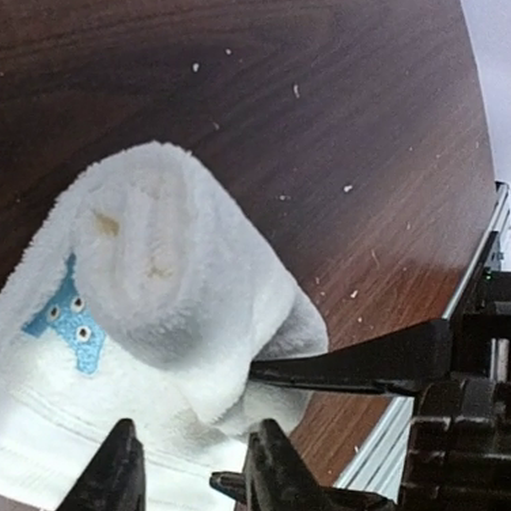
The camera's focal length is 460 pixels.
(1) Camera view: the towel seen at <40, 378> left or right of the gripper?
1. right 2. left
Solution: 2.
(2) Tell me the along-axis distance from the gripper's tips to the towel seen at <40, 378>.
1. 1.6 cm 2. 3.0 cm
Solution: 2.
